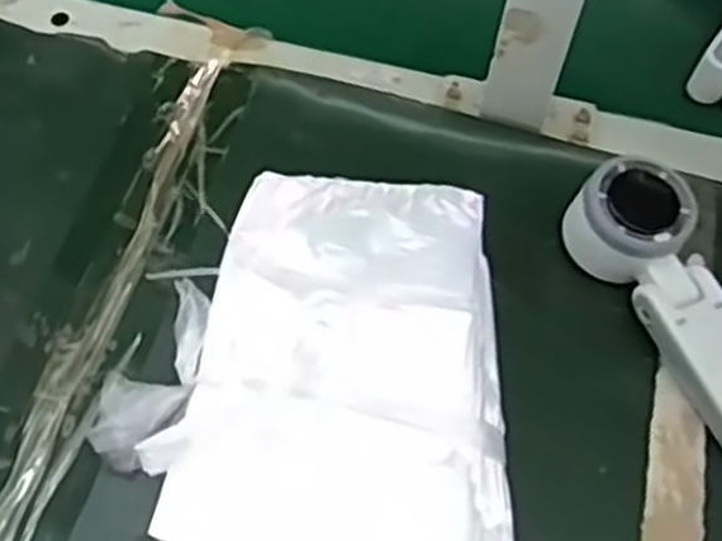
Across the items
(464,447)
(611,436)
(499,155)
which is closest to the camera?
(464,447)

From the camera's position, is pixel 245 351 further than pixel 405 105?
No

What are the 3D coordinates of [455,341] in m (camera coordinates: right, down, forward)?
(0.045, 0.033, 0.480)

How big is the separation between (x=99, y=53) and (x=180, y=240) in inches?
6.81

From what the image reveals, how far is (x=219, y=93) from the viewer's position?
589mm

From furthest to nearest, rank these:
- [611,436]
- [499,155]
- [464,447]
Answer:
[499,155] → [611,436] → [464,447]

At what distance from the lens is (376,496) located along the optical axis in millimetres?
433

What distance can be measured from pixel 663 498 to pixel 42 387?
326mm

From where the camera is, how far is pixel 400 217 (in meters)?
0.52

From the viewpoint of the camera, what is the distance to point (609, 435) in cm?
51.5

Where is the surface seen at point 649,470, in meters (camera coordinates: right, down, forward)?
(0.143, 0.098, 0.506)

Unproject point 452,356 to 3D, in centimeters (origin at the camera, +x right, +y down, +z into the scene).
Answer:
(4.4, 4.1, 47.6)

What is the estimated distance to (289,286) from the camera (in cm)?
48.7

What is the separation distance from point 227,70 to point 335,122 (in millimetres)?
83

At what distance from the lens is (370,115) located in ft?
1.95

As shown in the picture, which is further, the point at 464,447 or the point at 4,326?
the point at 4,326

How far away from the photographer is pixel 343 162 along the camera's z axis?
22.72 inches

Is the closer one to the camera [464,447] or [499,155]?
[464,447]

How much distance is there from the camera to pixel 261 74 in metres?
0.60

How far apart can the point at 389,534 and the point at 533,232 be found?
21.4 cm

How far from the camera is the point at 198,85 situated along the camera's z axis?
1.975 ft

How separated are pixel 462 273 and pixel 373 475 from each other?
121 mm

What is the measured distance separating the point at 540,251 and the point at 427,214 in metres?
0.08
